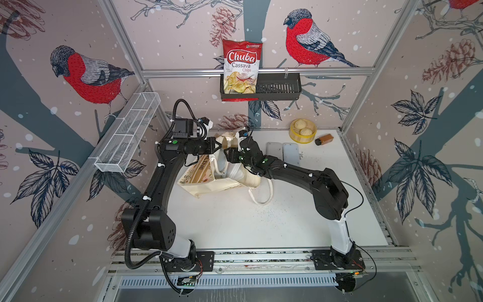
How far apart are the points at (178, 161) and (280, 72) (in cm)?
68.8
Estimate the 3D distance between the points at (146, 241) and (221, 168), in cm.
47.6
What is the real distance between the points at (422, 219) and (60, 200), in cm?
124.9
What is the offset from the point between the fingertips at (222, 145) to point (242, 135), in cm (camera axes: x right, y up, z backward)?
9.0, 4.5, 0.4
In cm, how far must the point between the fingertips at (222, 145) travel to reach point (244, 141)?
12.5
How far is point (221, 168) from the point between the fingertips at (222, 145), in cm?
14.1
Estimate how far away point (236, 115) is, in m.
1.203
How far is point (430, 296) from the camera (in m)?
0.680
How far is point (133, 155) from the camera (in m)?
0.718
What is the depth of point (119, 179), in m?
0.814
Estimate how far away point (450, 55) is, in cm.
59.3
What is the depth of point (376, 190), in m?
0.970
